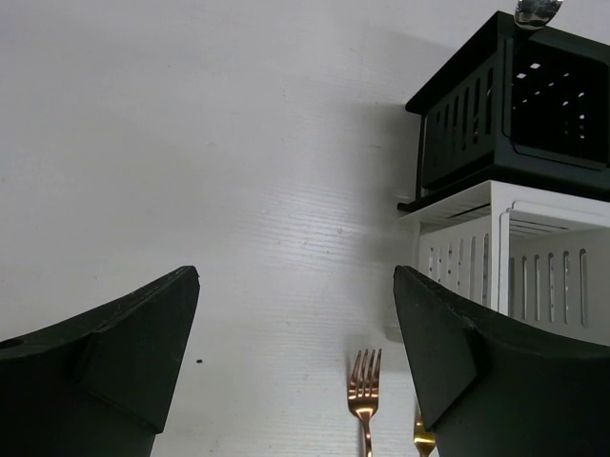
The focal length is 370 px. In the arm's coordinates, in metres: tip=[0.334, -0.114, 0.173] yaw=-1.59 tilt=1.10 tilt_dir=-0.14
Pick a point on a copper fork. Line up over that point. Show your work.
Copper fork: pixel (363, 390)
Going straight down, the gripper lands at: (256, 292)
Error right in the image ≈ 0.091 m
Error up in the image ≈ -0.081 m
Image right, in the arm's axes = (cos(yaw), sin(yaw)) = (cos(-1.59), sin(-1.59)) = (-0.019, -1.000)
Image up, in the arm's axes = (-sin(yaw), cos(yaw)) = (1.000, -0.019)
Move = error right × image right + error up × image up = 0.091 × (-0.019, -1.000) + (-0.081) × (1.000, -0.019) = (-0.083, -0.089) m
New position = tip + move = (0.334, -0.114) + (-0.083, -0.089) = (0.251, -0.203) m
Length of the move = √((-0.083)² + (-0.089)²) = 0.122 m
Lined up already (within 0.02 m)? 0.122 ≥ 0.02, so no
